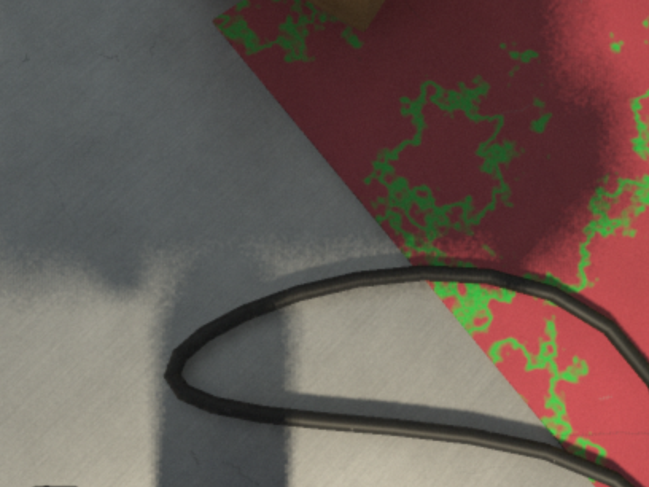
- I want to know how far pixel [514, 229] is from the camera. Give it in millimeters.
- 197 millimeters, roughly.
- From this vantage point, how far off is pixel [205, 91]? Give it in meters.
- The camera is 0.206 meters from pixel [205, 91].
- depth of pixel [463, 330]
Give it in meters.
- Roughly 0.192 meters.
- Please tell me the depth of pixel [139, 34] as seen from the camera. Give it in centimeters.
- That's 21.0 centimeters.
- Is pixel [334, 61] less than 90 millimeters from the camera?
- No.
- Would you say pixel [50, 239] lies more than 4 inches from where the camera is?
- Yes.
